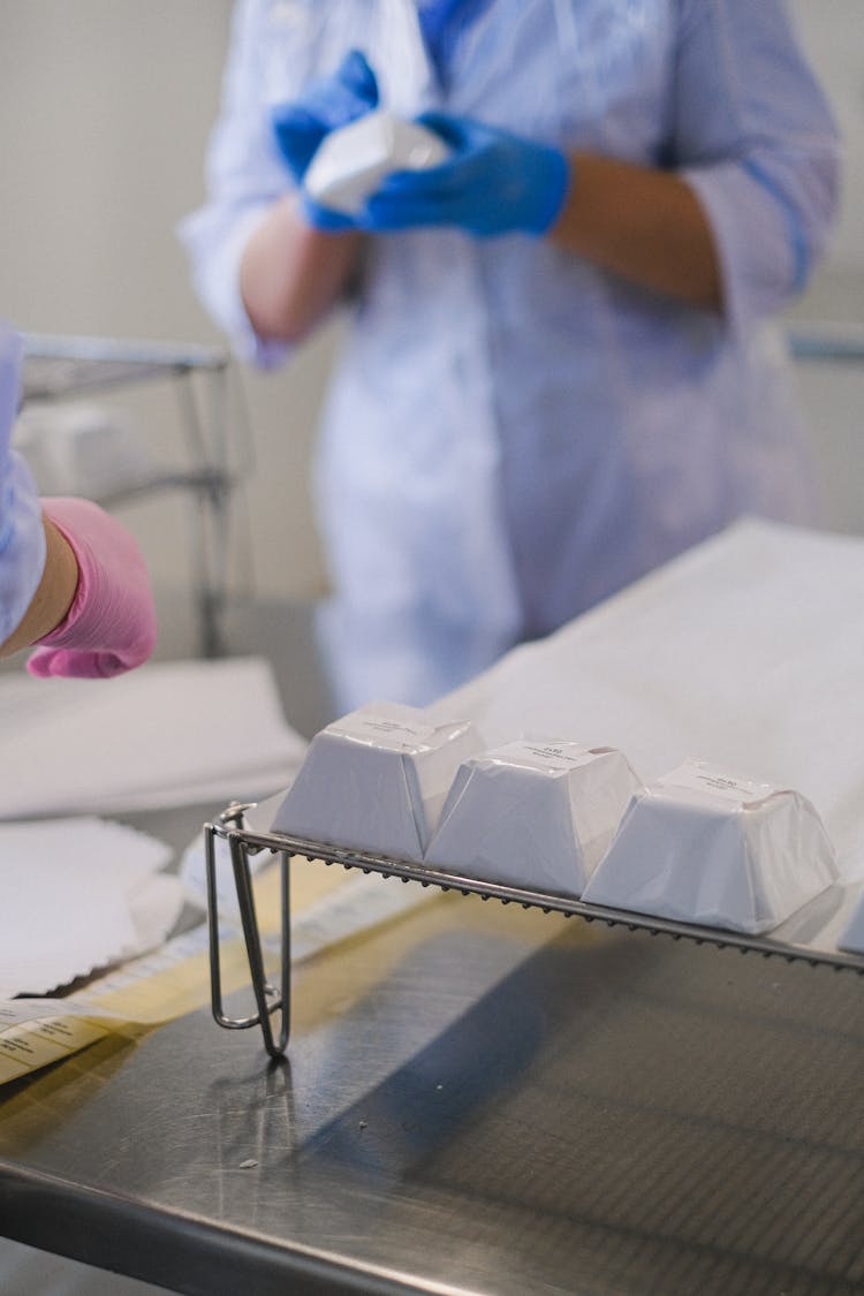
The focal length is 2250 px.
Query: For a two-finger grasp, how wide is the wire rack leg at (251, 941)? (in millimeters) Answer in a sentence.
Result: A gripper closing on the wire rack leg at (251, 941) needs an opening of about 36 millimeters.
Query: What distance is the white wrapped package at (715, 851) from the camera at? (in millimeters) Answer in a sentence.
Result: From the lens, the white wrapped package at (715, 851) is about 911 millimeters away.
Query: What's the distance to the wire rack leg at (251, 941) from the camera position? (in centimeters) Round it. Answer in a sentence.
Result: The camera sees the wire rack leg at (251, 941) at a depth of 101 centimeters.
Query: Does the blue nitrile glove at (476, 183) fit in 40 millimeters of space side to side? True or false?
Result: false
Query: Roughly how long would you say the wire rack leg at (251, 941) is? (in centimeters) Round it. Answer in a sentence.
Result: At full length, the wire rack leg at (251, 941) measures close to 10 centimeters.
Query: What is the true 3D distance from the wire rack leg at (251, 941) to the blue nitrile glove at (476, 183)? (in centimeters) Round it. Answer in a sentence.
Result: The straight-line distance between the wire rack leg at (251, 941) and the blue nitrile glove at (476, 183) is 65 centimeters.
